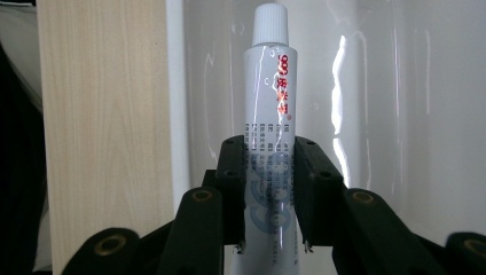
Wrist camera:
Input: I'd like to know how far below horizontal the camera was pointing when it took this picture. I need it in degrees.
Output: 89
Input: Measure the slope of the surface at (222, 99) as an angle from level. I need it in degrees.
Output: 0
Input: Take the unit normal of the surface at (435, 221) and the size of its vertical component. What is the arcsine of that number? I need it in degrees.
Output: 89
